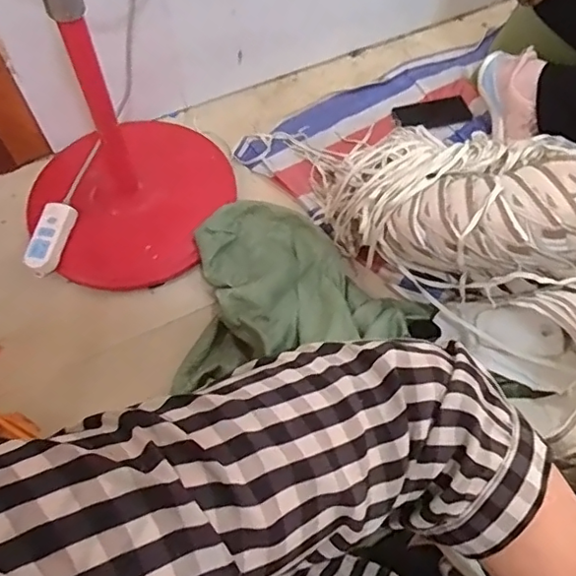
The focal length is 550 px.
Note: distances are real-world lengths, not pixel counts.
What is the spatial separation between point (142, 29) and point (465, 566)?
3.563 feet

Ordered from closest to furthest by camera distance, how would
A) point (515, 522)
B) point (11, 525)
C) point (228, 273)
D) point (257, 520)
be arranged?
point (11, 525) < point (257, 520) < point (515, 522) < point (228, 273)

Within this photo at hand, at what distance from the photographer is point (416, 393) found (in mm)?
267

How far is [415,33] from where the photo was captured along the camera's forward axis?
1435mm

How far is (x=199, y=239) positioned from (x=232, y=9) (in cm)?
53.4

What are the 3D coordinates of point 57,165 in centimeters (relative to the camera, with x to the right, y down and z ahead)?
(-51.4, -27.3, 123.4)

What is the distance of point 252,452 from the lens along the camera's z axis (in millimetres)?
216

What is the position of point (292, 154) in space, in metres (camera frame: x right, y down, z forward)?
(0.011, -0.296, 1.222)

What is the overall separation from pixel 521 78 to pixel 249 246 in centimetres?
62.8

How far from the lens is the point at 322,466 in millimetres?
225

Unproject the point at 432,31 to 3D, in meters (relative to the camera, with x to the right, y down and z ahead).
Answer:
(0.380, -0.675, 1.447)

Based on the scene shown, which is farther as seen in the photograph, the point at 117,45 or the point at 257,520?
the point at 117,45

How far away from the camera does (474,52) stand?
4.567 feet

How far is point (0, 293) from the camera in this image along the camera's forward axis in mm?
1082

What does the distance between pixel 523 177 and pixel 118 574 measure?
0.818 meters

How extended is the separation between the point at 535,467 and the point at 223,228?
870mm

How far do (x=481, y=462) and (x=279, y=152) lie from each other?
41.37 inches

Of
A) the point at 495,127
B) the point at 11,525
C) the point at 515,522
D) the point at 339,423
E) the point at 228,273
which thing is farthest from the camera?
the point at 495,127

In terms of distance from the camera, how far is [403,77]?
4.422 feet

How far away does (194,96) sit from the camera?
1.329 m

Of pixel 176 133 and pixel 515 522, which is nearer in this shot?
pixel 515 522

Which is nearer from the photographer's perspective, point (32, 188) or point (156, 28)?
point (156, 28)

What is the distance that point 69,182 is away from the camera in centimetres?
117.5
